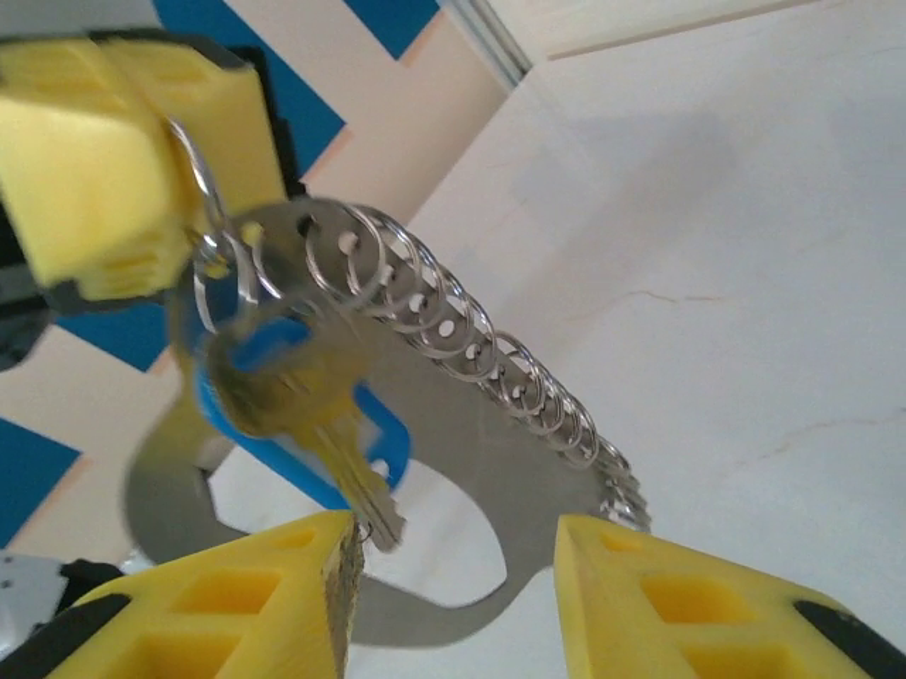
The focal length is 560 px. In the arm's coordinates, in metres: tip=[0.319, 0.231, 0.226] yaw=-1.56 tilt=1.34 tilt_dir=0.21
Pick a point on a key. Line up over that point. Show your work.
Key: pixel (305, 410)
Going straight down, the gripper lands: below the image
Error right in the image ≈ -0.022 m
Error up in the image ≈ 0.024 m
Image right, in the arm's axes = (cos(yaw), sin(yaw)) = (cos(-1.56), sin(-1.56)) = (0.011, -1.000)
Image up, in the arm's axes = (-sin(yaw), cos(yaw)) = (1.000, 0.011)
Move = error right · image right + error up · image up = -0.022 · (0.011, -1.000) + 0.024 · (1.000, 0.011) = (0.024, 0.022) m
New position = tip + move = (0.319, 0.231) + (0.024, 0.022) = (0.343, 0.253) m
Distance to move = √(0.024² + 0.022²) = 0.033 m
Lined up before moving (within 0.02 m)? 0.033 ≥ 0.02, so no
